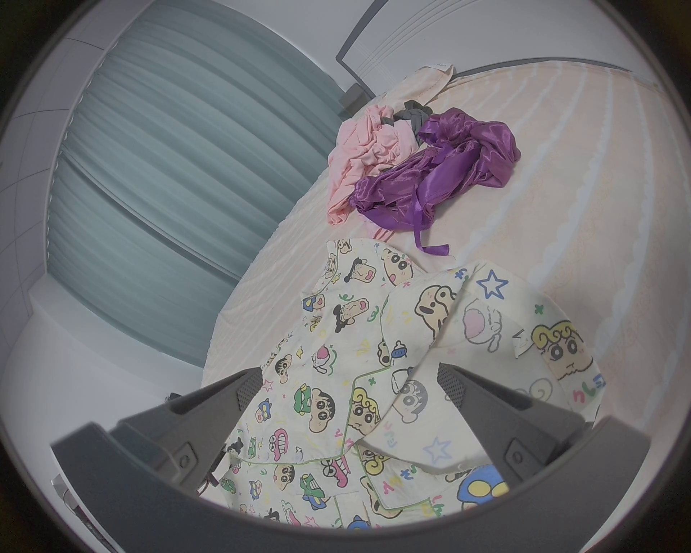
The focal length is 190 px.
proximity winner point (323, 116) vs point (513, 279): point (513, 279)
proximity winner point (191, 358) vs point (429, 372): point (429, 372)
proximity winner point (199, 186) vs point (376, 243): point (376, 243)
